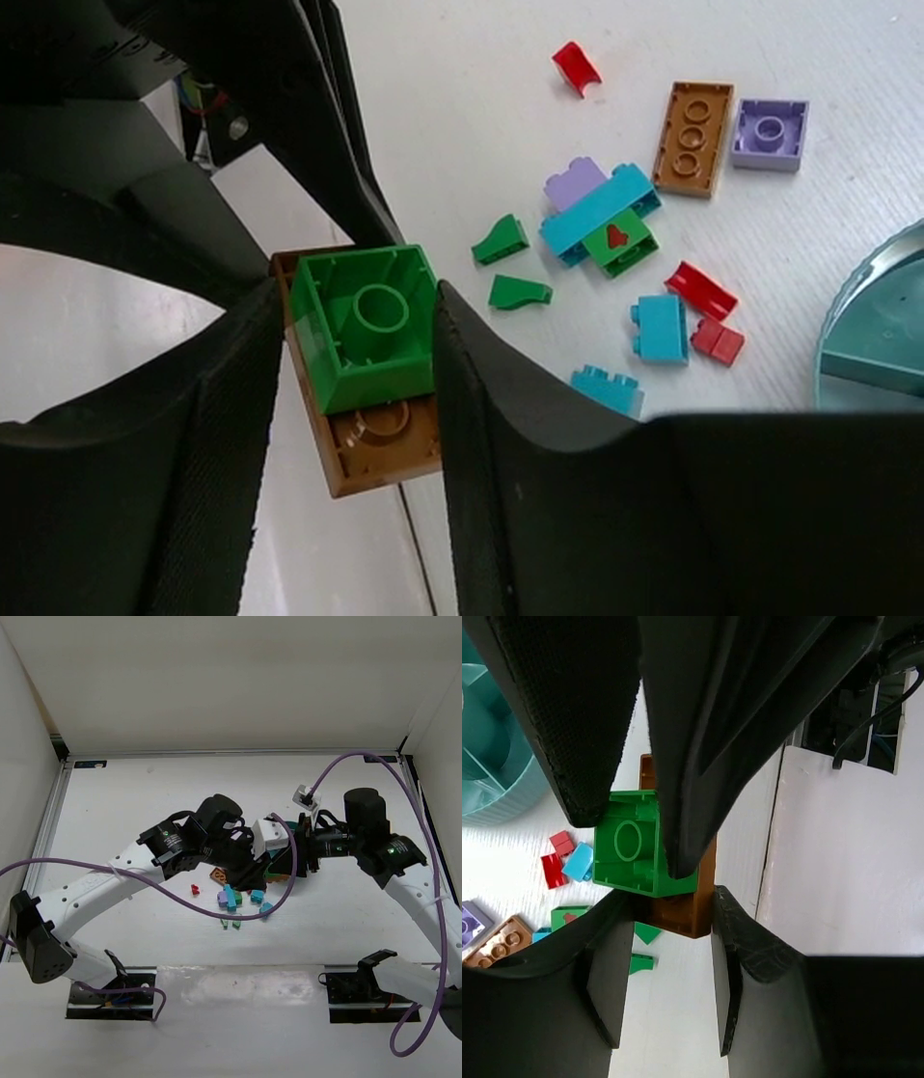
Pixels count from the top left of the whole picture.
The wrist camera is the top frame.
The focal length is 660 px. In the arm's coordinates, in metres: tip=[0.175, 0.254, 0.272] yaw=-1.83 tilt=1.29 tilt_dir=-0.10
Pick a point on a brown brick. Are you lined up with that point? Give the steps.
Brown brick: at (387, 439)
Spot straight below the gripper: (368, 300)
Offset right in the picture ~ 0.001 m
Offset up in the picture ~ -0.030 m
Picture right, in the arm's axes = (cos(yaw), sin(yaw)) = (cos(-1.83), sin(-1.83)) = (-0.256, -0.967)
Picture up, in the arm's axes = (-sin(yaw), cos(yaw)) = (0.967, -0.256)
Move = offset right * picture right + offset up * picture up = 0.001 * (-0.256, -0.967) + (-0.030) * (0.967, -0.256) = (-0.029, 0.007) m
Goal = tip + move = (0.175, 0.254) + (-0.029, 0.007) = (0.146, 0.261) m
Length of the move = sqrt((-0.029)**2 + 0.007**2) = 0.030 m
Lined up (within 0.02 m)? 0.030 >= 0.02, so no
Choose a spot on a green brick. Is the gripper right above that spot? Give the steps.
Green brick: at (367, 321)
Spot straight below the gripper: (368, 300)
Offset right in the picture ~ -0.002 m
Offset up in the picture ~ -0.004 m
Picture right, in the arm's axes = (cos(yaw), sin(yaw)) = (cos(-1.83), sin(-1.83)) = (-0.256, -0.967)
Picture up, in the arm's axes = (-sin(yaw), cos(yaw)) = (0.967, -0.256)
Move = offset right * picture right + offset up * picture up = -0.002 * (-0.256, -0.967) + (-0.004) * (0.967, -0.256) = (-0.003, 0.003) m
Goal = tip + move = (0.175, 0.254) + (-0.003, 0.003) = (0.172, 0.257) m
Length of the move = sqrt((-0.003)**2 + 0.003**2) = 0.004 m
Lined up (within 0.02 m)? 0.004 < 0.02, so yes
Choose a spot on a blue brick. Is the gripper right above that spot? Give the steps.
Blue brick: at (660, 324)
Spot straight below the gripper: (368, 300)
Offset right in the picture ~ 0.041 m
Offset up in the picture ~ 0.034 m, after correcting for the viewing angle (in raw pixels, the point is below the landing spot)
Picture right, in the arm's axes = (cos(yaw), sin(yaw)) = (cos(-1.83), sin(-1.83)) = (-0.256, -0.967)
Picture up, in the arm's axes = (-sin(yaw), cos(yaw)) = (0.967, -0.256)
Move = offset right * picture right + offset up * picture up = 0.041 * (-0.256, -0.967) + 0.034 * (0.967, -0.256) = (0.022, -0.048) m
Goal = tip + move = (0.175, 0.254) + (0.022, -0.048) = (0.197, 0.206) m
Length of the move = sqrt(0.022**2 + (-0.048)**2) = 0.053 m
Lined up (within 0.02 m)? 0.053 >= 0.02, so no
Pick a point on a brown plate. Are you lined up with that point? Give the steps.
Brown plate: at (693, 136)
Spot straight below the gripper: (368, 300)
Offset right in the picture ~ 0.070 m
Offset up in the picture ~ 0.142 m
Picture right, in the arm's axes = (cos(yaw), sin(yaw)) = (cos(-1.83), sin(-1.83)) = (-0.256, -0.967)
Picture up, in the arm's axes = (-sin(yaw), cos(yaw)) = (0.967, -0.256)
Move = offset right * picture right + offset up * picture up = 0.070 * (-0.256, -0.967) + 0.142 * (0.967, -0.256) = (0.119, -0.104) m
Goal = tip + move = (0.175, 0.254) + (0.119, -0.104) = (0.294, 0.150) m
Length of the move = sqrt(0.119**2 + (-0.104)**2) = 0.158 m
Lined up (within 0.02 m)? 0.158 >= 0.02, so no
